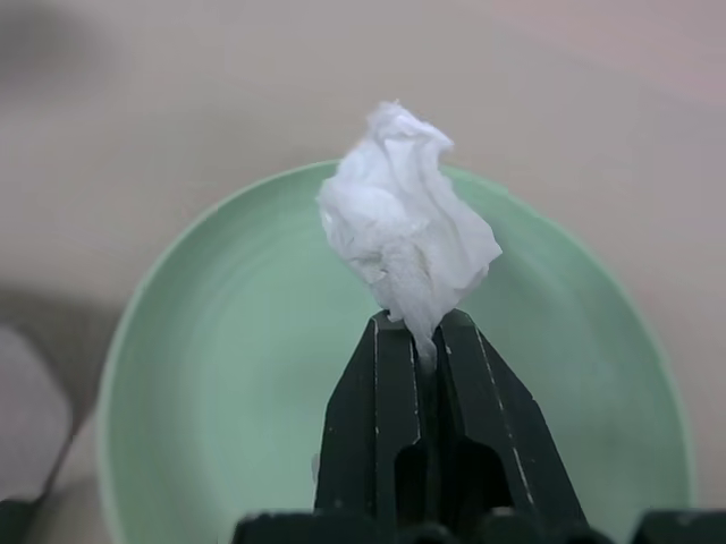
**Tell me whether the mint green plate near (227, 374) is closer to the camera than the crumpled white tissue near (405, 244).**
no

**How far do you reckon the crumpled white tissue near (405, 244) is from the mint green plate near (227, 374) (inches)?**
3.6 in

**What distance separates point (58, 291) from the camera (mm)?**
153 mm

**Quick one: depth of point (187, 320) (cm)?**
15.5 cm

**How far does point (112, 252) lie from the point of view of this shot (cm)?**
16.4 cm

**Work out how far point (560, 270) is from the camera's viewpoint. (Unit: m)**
0.182 m

